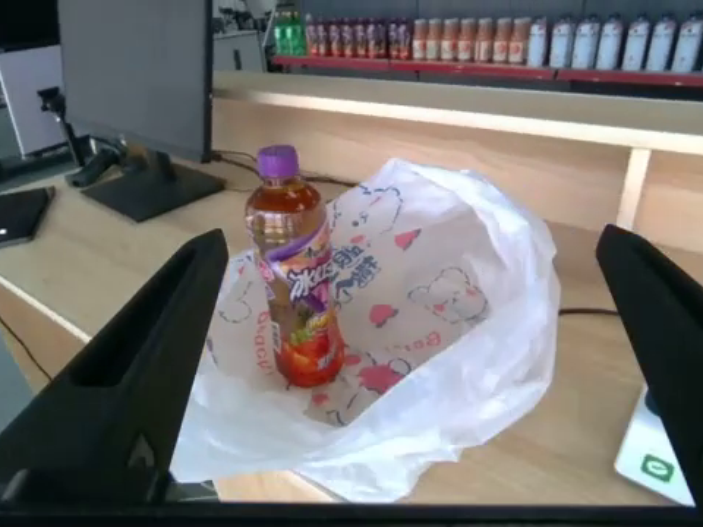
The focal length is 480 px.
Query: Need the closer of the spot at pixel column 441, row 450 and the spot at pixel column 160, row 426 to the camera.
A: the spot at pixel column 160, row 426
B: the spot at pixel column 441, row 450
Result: A
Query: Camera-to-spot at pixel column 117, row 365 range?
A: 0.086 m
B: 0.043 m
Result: A
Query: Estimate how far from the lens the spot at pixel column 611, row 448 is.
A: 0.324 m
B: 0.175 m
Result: A
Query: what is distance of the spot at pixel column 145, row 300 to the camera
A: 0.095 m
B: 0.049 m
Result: A
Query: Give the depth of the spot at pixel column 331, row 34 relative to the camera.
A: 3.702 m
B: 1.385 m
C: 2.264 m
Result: C
